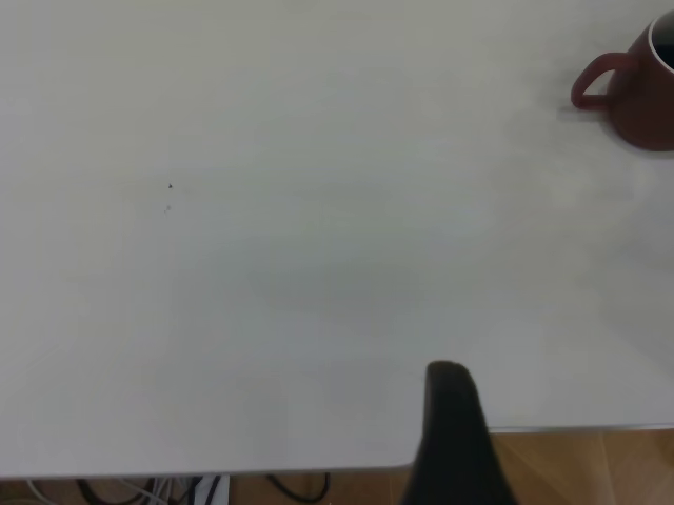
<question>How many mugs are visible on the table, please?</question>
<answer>One</answer>
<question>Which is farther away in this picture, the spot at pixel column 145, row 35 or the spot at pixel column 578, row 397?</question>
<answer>the spot at pixel column 145, row 35</answer>
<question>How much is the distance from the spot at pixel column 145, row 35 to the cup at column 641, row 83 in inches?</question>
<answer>~17.7 in</answer>
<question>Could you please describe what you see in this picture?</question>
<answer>The view looks down on a pale, mostly empty tabletop, with part of a dark red mug at the upper right. Beyond the table's edge, at the bottom, there is a brown wood-like floor with some cables on the left. A blurry dark shape, probably part of the gripper, reaches in from the bottom.</answer>
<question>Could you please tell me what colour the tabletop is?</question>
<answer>White or pale grey</answer>
